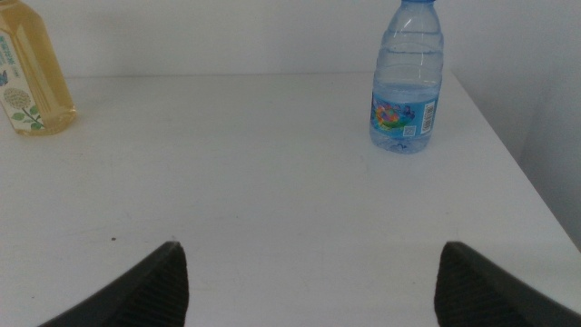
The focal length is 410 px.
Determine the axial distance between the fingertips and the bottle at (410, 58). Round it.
29 cm
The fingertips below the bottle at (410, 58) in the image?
Yes
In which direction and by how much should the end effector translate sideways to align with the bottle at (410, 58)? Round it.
Right by 10 cm
